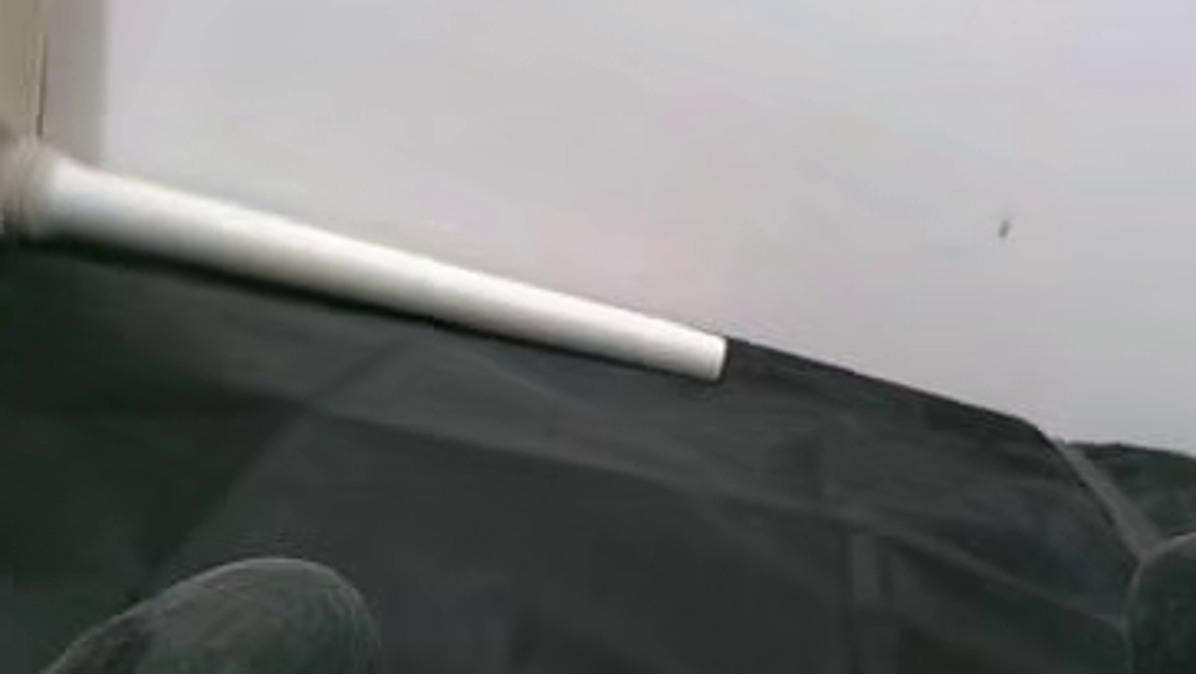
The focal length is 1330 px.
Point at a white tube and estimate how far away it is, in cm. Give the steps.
Position in the image: (70, 202)
Opposite edges: (11, 185), (711, 381)
Size in the image = sqrt((711 - 11)^2 + (381 - 185)^2) = 727 px
Actual size ≈ 36.8 cm
Depth = focal length * actual size / size in the image = 1330 * 36.8 / 727 = 67.3 cm
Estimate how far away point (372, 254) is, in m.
0.71
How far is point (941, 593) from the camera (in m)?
0.56
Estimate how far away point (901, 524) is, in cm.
63.5
